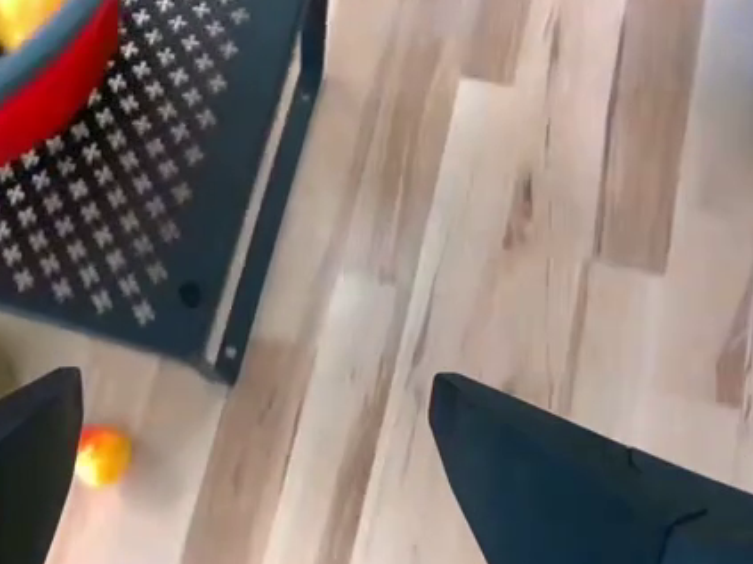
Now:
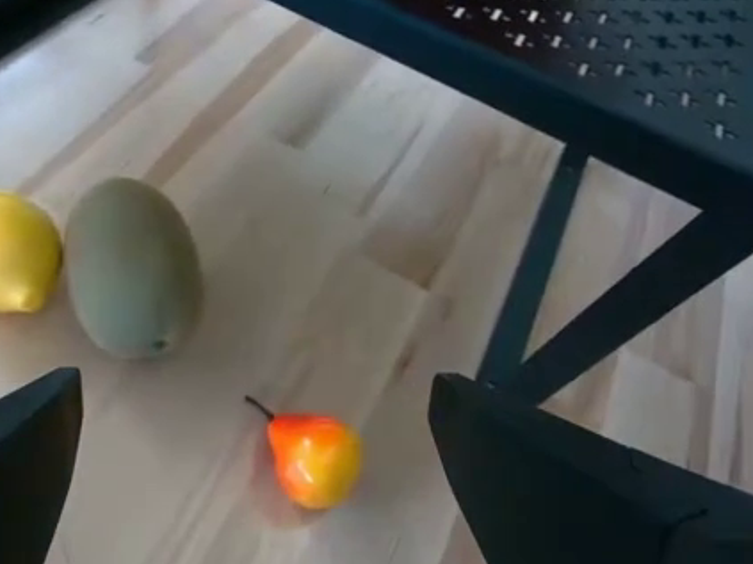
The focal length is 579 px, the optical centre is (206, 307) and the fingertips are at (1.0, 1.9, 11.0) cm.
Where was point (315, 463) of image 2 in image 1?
[91, 464]
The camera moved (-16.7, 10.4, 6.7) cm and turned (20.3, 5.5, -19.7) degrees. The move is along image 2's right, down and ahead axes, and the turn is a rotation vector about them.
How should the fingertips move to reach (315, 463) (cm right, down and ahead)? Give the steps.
Match in image 1: (91, 464)
Lens distortion: small
Corrected for the turn = (91, 464) rotated by (-20.3, -5.5, 19.7) degrees = (-88, 651)
Shift in x = -88 - 315 = -403 px
Pixels from centre = -88 - 206 = -294 px
Depth = (focal length * move right - pixels from centre * move ahead) / shift = (579 * (-16.7) - (-294) * 6.7) / (-403) = (-9669.3 - (-1969.8)) / (-403) = -7699.5 / (-403) = 19.1 cm
Right of the camera = (x - centre x) * depth / focal length = (315 - 206) * 19.1 / 579 = 3.6 cm
Down from the camera = (y - centre y) * depth / focal length = (463 - 307) * 19.1 / 579 = 5.1 cm
From the fingertips = (right, down, depth) - fingertips = (3.6, 5.1, 19.1) - (1.0, 1.9, 11.0) = (2.6, 3.2, 8.1) cm
Between the fingers? no
